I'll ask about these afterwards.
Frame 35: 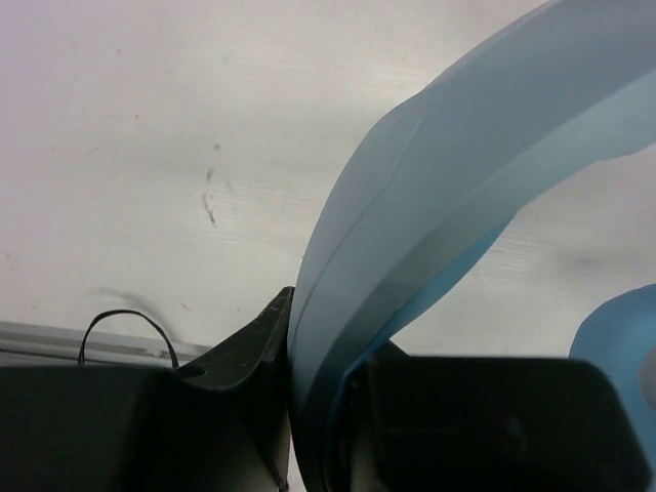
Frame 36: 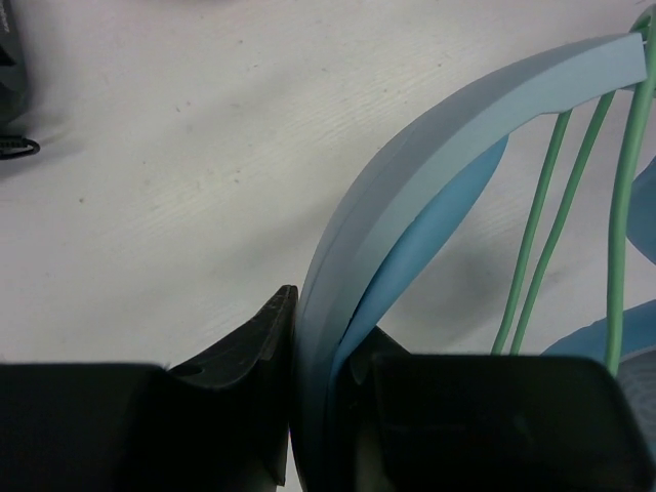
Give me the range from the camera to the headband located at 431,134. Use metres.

0.080

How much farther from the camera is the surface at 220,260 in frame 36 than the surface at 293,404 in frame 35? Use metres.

0.182

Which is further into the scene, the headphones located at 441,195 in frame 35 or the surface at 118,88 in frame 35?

surface at 118,88 in frame 35

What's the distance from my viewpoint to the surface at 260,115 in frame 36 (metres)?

0.264

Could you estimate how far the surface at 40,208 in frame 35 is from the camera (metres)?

0.315

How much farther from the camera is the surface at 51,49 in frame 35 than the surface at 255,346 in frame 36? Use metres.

0.192

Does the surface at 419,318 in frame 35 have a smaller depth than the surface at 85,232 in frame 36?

no

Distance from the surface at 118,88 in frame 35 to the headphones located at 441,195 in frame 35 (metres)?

0.299

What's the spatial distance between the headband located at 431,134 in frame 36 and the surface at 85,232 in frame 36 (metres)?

0.258

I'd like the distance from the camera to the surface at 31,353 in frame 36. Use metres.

0.270

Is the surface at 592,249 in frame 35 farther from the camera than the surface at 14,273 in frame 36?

yes

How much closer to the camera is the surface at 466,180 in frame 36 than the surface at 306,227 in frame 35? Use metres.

0.232

